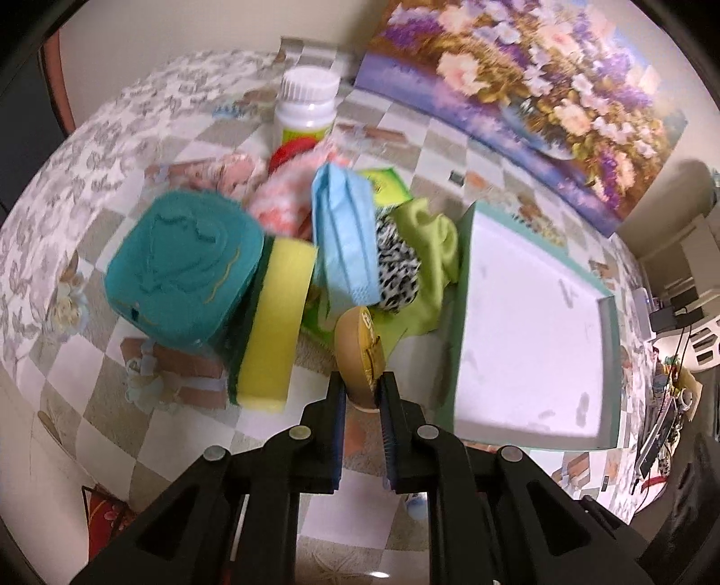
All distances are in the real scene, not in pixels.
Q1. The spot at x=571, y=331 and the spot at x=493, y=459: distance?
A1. 31.0 cm

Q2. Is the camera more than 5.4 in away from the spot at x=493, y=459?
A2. Nope

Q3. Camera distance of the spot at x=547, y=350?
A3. 25.2 cm

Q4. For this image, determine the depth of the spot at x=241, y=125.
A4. 26.7 cm

